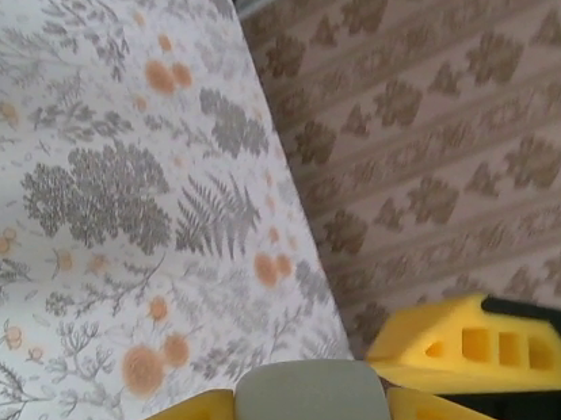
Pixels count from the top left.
How far back from the lens is the point at [381, 296], in metres? No need to be exact.
Roughly 0.74 m
Determine whether the point at [141, 236] is positioned at a distance of less than 0.2 m from the camera.
No
How do the point at [342, 390] and the point at [23, 319] compare, which is closer to the camera?
The point at [342, 390]
What's the camera's distance to the point at [156, 405], in metres? No need to be exact.
Roughly 0.42 m
Estimate depth: the point at [41, 263]. (Unit: metres) No need to be exact.
Roughly 0.38 m
Estimate the camera's range to the point at [171, 260]. (Unit: metres) No need to be exact.
Roughly 0.49 m
